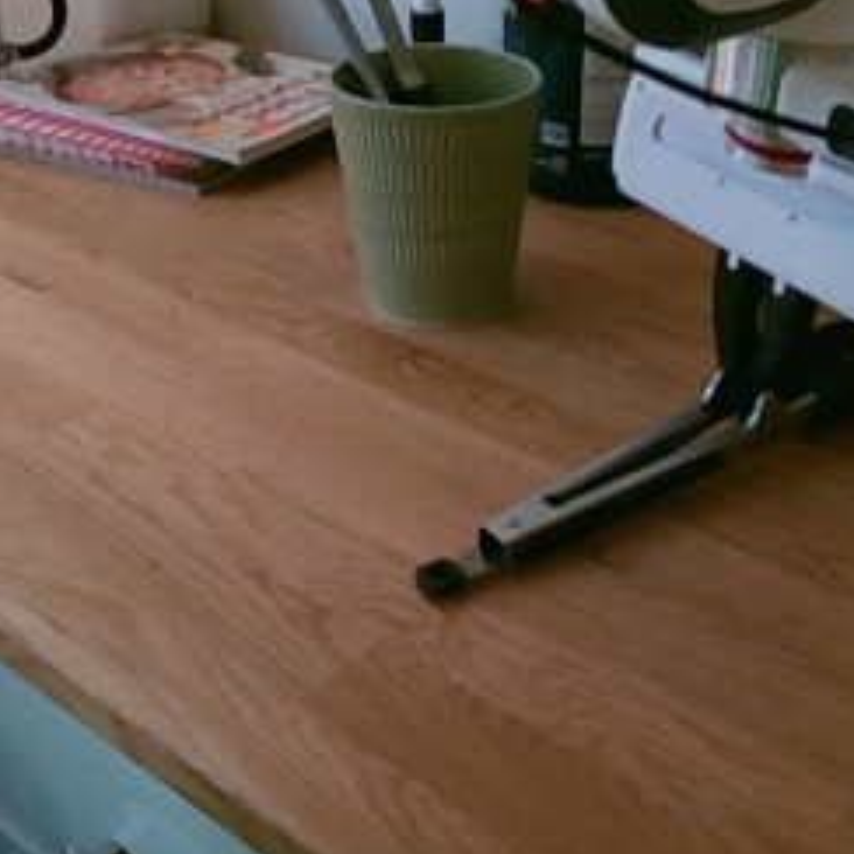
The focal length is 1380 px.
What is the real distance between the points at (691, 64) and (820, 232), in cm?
11.3
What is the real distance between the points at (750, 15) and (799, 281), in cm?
16.1
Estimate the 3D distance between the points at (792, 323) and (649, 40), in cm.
19.3
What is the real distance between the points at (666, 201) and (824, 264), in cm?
10.2
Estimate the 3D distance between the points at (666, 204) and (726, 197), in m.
0.043
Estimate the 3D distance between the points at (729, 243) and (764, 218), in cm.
2.9
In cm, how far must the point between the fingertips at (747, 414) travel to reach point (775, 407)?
1.9
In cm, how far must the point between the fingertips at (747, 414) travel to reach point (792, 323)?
7.8
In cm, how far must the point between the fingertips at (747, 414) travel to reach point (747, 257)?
10.1
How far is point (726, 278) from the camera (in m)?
0.698
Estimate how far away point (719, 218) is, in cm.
67.7
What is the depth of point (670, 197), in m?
0.699
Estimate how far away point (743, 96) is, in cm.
60.2
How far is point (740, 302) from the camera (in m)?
0.696
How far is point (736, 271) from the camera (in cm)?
69.0
